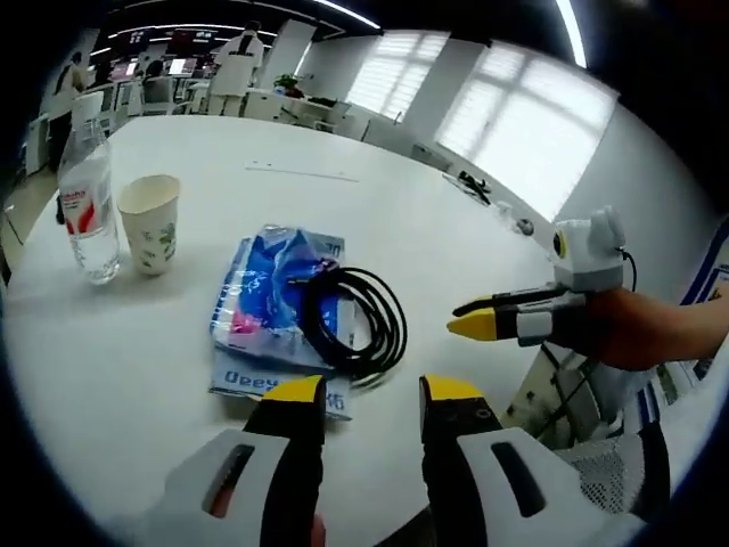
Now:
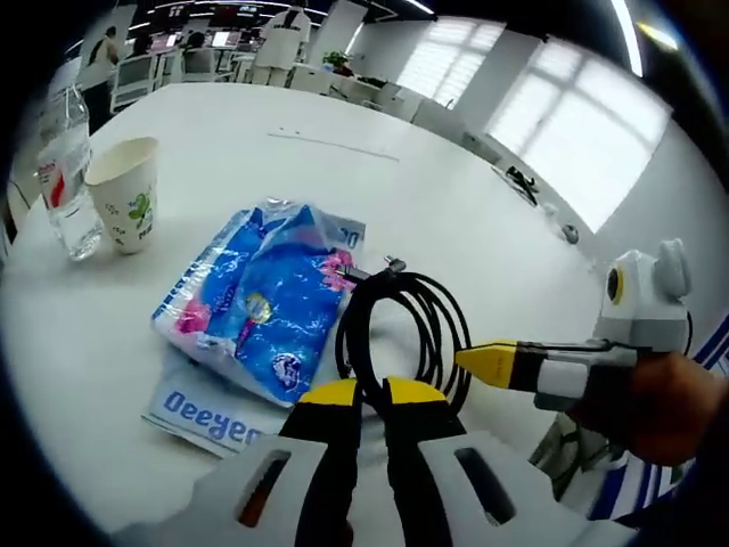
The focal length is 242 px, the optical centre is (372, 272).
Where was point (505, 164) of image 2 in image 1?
[456, 170]
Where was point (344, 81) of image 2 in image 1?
[295, 103]
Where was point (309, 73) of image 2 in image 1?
[261, 98]
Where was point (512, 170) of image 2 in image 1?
[463, 175]
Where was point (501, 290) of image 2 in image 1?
[463, 281]
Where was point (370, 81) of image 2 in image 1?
[320, 101]
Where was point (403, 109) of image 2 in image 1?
[354, 127]
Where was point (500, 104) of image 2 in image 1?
[448, 112]
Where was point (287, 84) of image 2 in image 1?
[241, 111]
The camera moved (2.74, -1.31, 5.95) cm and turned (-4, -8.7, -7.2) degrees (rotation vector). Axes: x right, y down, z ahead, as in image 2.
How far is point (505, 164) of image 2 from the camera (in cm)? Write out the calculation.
Same point in image 1: (456, 170)
Lens distortion: too large to triangulate
Estimated depth: about 224.4 cm
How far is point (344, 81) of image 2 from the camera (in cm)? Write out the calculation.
Same point in image 1: (295, 103)
Lens distortion: too large to triangulate
Estimated depth: about 250.2 cm
